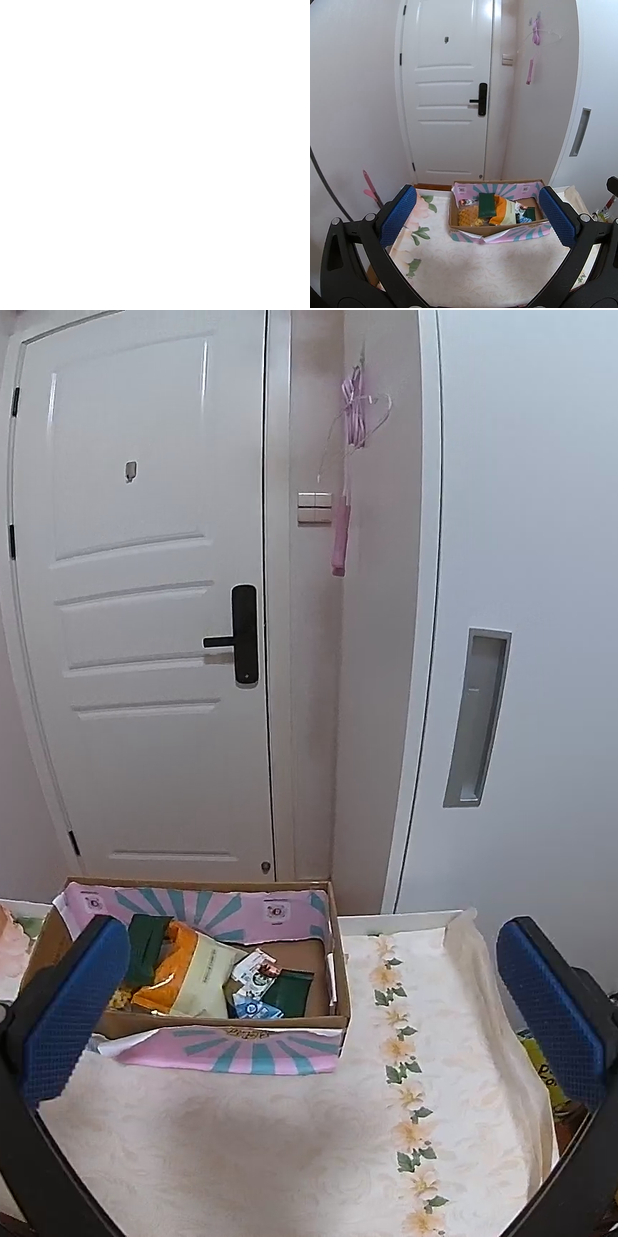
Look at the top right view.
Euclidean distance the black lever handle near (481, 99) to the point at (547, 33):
754 mm
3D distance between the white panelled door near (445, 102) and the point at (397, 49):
639 mm
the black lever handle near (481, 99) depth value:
1098 mm
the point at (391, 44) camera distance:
807 mm
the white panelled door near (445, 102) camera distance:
1143 mm
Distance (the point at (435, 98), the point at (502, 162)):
894 mm
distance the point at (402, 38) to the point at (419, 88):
494 mm
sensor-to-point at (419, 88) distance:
1085 mm
